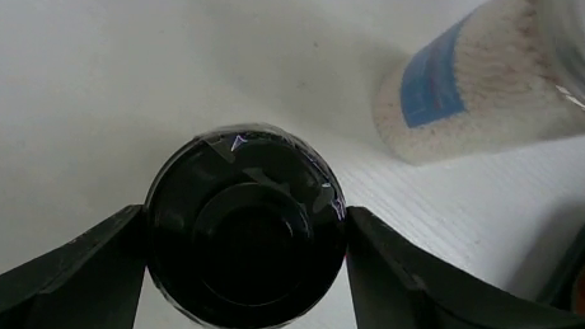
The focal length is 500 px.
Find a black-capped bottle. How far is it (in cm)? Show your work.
Position in the image: (246, 233)
Edges: (146, 232), (344, 226)
Size in pixels = sqrt((344 - 146)^2 + (232 - 226)^2) = 198 px
Physical size: about 5.4 cm
Distance = focal length * physical size / size in pixels = 500 * 5.4 / 198 = 13.6 cm
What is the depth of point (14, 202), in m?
0.243
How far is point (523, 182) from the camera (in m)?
0.281
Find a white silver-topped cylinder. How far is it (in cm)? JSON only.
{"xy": [505, 61], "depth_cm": 15.6}
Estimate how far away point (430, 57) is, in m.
0.209
